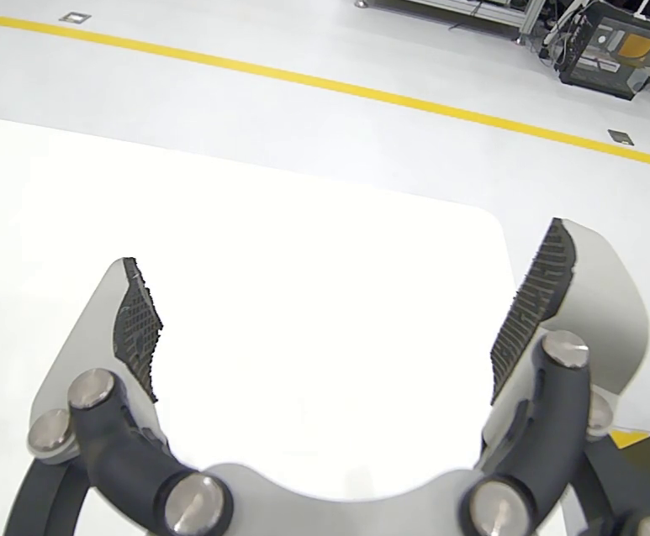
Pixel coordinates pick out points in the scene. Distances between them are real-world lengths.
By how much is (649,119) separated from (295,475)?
2.778 m

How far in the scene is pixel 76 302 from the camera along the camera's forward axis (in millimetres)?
359

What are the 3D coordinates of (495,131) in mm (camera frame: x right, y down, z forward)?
(782, -628, 1771)

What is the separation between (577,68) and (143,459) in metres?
2.830

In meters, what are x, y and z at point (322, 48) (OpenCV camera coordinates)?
(-0.028, -1.173, 2.082)

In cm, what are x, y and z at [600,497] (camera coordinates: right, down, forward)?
(5.1, 4.3, 7.2)

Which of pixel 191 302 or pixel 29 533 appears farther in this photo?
pixel 191 302

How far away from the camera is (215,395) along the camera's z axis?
0.320 m

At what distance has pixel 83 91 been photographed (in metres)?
1.636

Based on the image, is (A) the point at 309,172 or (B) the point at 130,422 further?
(A) the point at 309,172

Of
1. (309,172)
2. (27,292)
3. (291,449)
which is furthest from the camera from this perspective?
(309,172)

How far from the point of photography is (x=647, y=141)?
1.913 metres

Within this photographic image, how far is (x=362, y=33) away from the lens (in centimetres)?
225.1

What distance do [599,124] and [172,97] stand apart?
210.6 cm

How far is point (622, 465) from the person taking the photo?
7.4 cm

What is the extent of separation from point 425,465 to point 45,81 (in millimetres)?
2049

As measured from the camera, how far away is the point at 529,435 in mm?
69

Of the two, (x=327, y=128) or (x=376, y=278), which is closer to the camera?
(x=376, y=278)

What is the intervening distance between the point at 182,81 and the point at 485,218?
1682mm

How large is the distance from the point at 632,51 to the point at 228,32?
89.83 inches

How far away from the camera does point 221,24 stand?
212.0 centimetres

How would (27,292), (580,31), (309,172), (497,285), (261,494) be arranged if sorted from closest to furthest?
(261,494), (27,292), (497,285), (309,172), (580,31)

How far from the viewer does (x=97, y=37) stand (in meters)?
1.929
